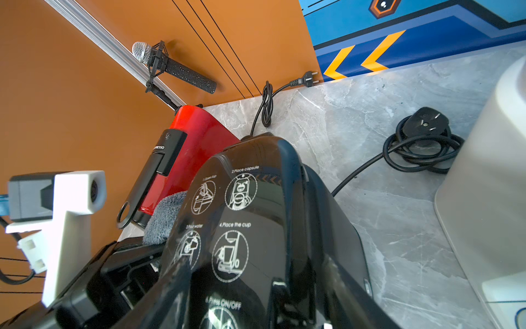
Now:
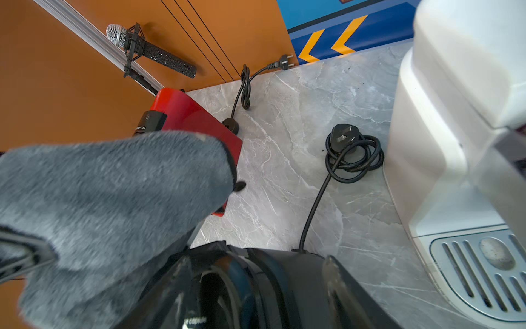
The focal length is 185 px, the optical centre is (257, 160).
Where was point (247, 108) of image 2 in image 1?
[268, 125]
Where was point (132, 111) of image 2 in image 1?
[151, 125]
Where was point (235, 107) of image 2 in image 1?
[254, 124]
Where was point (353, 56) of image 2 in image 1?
[387, 73]
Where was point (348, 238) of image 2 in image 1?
[393, 289]
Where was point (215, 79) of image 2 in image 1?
[234, 95]
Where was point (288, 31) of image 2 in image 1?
[315, 48]
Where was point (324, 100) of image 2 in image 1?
[354, 120]
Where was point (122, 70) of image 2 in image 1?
[144, 85]
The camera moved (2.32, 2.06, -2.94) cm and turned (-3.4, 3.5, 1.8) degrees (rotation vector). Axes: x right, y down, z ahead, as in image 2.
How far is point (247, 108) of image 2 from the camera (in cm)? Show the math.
Match in image 1: (268, 125)
Lens distortion: small
With the camera's turn undone = (268, 125) rotated by (3.4, -3.5, -1.8) degrees = (255, 113)
Shift in x = 255 − 247 = 8 px, too small to triangulate
Estimated depth ≈ 50.7 cm
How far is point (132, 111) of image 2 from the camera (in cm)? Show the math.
Match in image 1: (151, 125)
Lens distortion: small
With the camera's turn undone = (151, 125) rotated by (3.4, -3.5, -1.8) degrees = (133, 116)
Shift in y = 116 − 111 = 5 px, too small to triangulate
Estimated depth ≈ 73.5 cm
